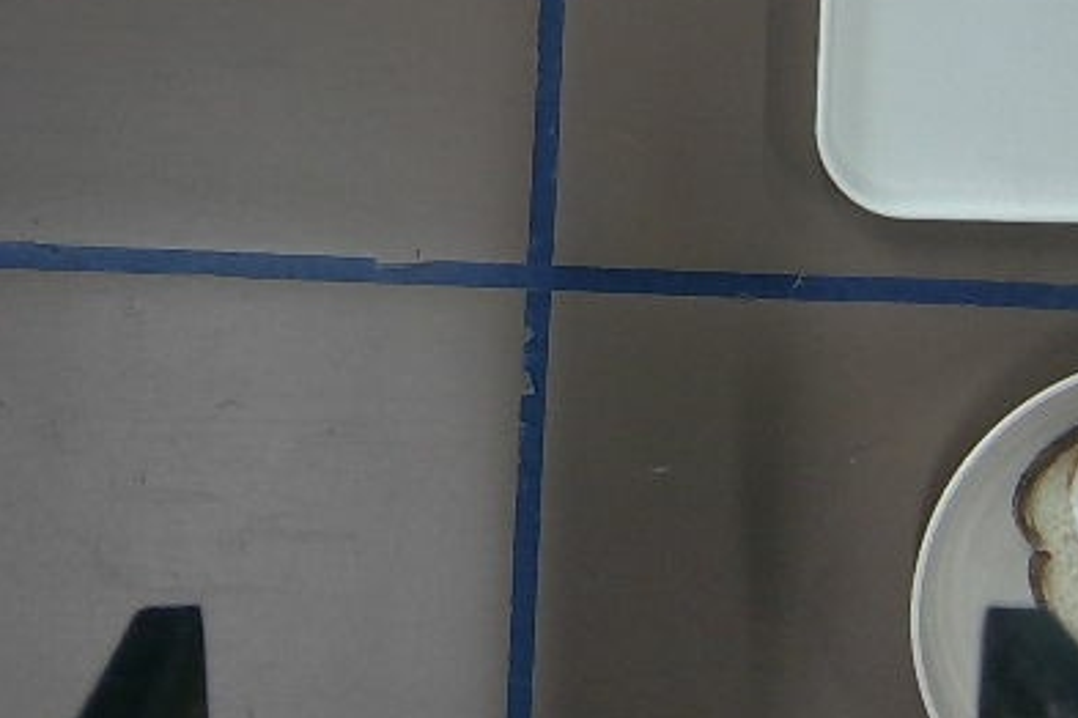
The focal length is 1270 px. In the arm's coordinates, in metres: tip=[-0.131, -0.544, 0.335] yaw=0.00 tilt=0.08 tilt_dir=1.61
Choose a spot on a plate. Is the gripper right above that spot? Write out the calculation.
Plate: pixel (975, 549)
Where the gripper would land: (520, 308)
Error right in the picture: about 0.177 m
Error up in the picture: about -0.094 m
Picture right, in the arm's axes = (cos(yaw), sin(yaw)) = (cos(0.00), sin(0.00)) = (1.000, 0.000)
Picture up, in the arm's axes = (-sin(yaw), cos(yaw)) = (0.000, 1.000)
Move = error right * picture right + error up * picture up = 0.177 * (1.000, 0.000) + (-0.094) * (0.000, 1.000) = (0.177, -0.094) m
New position = tip + move = (-0.131, -0.544) + (0.177, -0.094) = (0.046, -0.638) m
Length of the move = sqrt(0.177^2 + (-0.094)^2) = 0.200 m
Lined up (within 0.02 m)? 0.200 >= 0.02, so no
